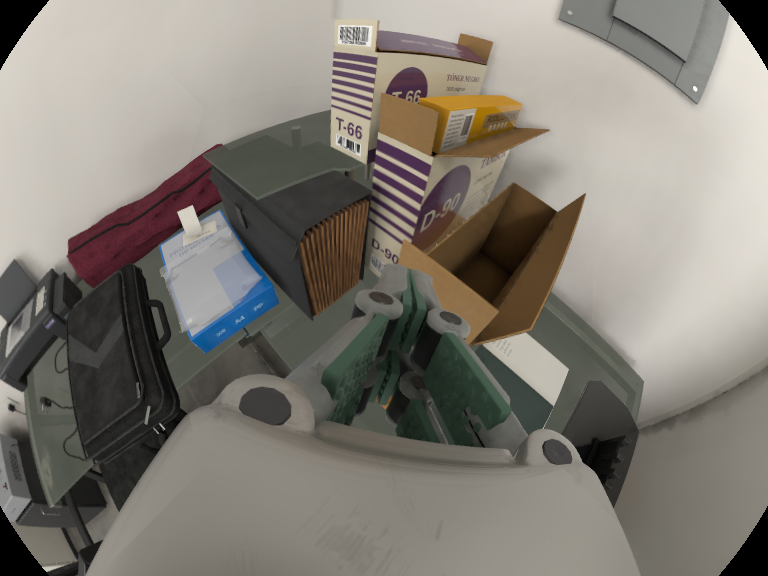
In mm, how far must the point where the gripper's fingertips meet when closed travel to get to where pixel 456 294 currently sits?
115

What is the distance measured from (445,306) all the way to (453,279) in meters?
0.038

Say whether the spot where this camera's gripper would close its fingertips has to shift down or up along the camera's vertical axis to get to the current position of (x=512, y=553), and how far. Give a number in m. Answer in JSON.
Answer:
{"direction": "down", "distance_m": 0.016}

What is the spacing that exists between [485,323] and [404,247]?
0.100m

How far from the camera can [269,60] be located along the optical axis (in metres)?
0.609

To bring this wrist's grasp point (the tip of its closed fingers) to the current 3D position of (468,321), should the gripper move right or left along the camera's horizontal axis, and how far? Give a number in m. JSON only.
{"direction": "right", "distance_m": 0.073}

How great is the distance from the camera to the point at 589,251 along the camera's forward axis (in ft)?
1.940

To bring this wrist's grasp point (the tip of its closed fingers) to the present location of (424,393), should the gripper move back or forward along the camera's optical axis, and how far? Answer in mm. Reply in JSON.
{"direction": "back", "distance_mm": 34}

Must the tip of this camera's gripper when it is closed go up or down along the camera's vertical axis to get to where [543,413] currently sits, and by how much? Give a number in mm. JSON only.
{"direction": "down", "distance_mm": 257}

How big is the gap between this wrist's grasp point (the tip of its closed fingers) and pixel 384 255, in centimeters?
44.5

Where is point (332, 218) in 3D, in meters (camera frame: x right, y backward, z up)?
(-0.077, -0.383, 0.104)

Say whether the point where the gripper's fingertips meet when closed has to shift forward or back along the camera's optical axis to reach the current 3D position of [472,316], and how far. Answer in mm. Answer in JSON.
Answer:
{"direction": "forward", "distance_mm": 99}

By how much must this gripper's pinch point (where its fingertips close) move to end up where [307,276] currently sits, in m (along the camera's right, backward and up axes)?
(-0.132, -0.301, 0.037)

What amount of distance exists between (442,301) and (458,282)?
3.5 centimetres

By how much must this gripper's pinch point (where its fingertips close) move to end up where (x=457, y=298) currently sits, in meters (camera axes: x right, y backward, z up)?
(0.060, -0.100, 0.009)

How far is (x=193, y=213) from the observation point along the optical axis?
0.526 metres

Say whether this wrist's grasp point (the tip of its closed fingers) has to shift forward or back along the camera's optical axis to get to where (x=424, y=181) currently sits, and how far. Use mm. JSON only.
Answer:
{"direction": "forward", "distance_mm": 248}

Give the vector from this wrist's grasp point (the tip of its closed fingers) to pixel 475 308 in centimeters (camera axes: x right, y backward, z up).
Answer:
(7.4, -9.1, 0.0)

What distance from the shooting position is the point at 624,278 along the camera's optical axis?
1.761ft

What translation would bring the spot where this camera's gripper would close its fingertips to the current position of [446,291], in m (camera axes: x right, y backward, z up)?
(0.051, -0.106, 0.015)
